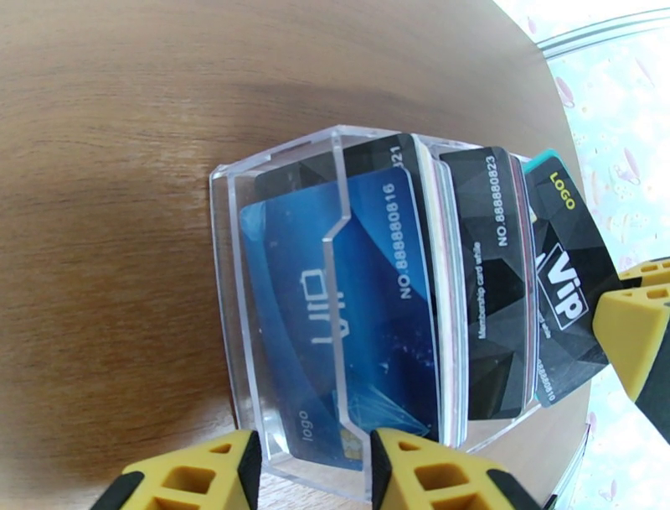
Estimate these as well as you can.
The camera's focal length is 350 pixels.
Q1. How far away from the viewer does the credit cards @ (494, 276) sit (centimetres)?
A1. The credit cards @ (494, 276) sits about 8.4cm away.

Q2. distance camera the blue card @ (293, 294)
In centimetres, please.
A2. Approximately 8.9cm.

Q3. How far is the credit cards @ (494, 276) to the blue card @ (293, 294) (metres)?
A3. About 0.053m apart.

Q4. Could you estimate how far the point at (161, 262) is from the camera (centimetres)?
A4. About 9.8cm.

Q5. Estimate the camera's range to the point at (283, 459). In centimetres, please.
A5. About 10.2cm from the camera.

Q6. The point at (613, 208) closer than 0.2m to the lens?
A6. No

